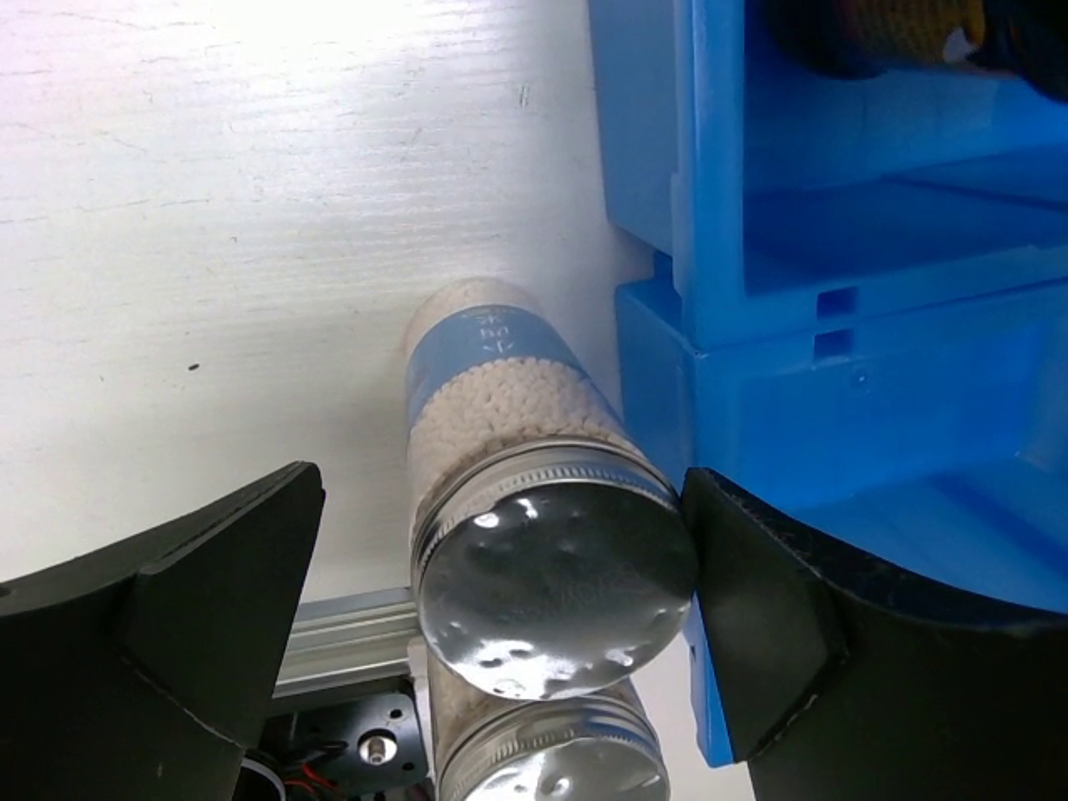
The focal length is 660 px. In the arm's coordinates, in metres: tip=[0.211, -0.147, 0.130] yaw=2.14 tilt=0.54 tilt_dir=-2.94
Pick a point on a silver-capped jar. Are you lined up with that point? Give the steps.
Silver-capped jar: pixel (554, 559)
Spot straight below the gripper: (497, 480)
Offset right in the image ≈ 0.006 m
Offset up in the image ≈ -0.003 m
Image right, in the arm's axes = (cos(yaw), sin(yaw)) = (cos(2.14), sin(2.14)) = (-0.539, 0.842)
Image up, in the arm's axes = (-sin(yaw), cos(yaw)) = (-0.842, -0.539)
Move = offset right · image right + offset up · image up = 0.006 · (-0.539, 0.842) + (-0.003) · (-0.842, -0.539) = (-0.001, 0.007) m
Target = tip + move = (0.211, -0.147) + (-0.001, 0.007) = (0.210, -0.140) m
Length of the move = √((-0.001)² + 0.007²) = 0.007 m
Lined up (within 0.02 m)? 0.007 < 0.02, so yes
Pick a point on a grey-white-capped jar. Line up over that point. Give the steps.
Grey-white-capped jar: pixel (588, 746)
Spot straight below the gripper: (497, 480)
Offset right in the image ≈ 0.016 m
Offset up in the image ≈ -0.057 m
Image right, in the arm's axes = (cos(yaw), sin(yaw)) = (cos(2.14), sin(2.14)) = (-0.539, 0.842)
Image up, in the arm's axes = (-sin(yaw), cos(yaw)) = (-0.842, -0.539)
Move = offset right · image right + offset up · image up = 0.016 · (-0.539, 0.842) + (-0.057) · (-0.842, -0.539) = (0.039, 0.044) m
Target = tip + move = (0.211, -0.147) + (0.039, 0.044) = (0.250, -0.103) m
Length of the move = √(0.039² + 0.044²) = 0.059 m
Lined up to begin with (within 0.02 m)? 0.059 ≥ 0.02, so no
